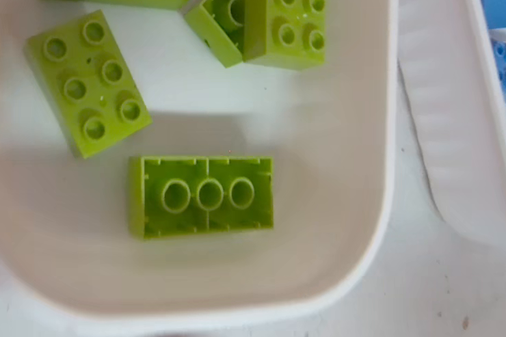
If the lime green brick near (x=189, y=195) is dragged toward the small green brick near (x=74, y=58), which side of the lime green brick near (x=189, y=195) leads, right or left?
Left.

Counting the small green brick near (x=74, y=58) and the lime green brick near (x=189, y=195), how many lie further right in the image than the lime green brick near (x=189, y=195): one or none?
None.

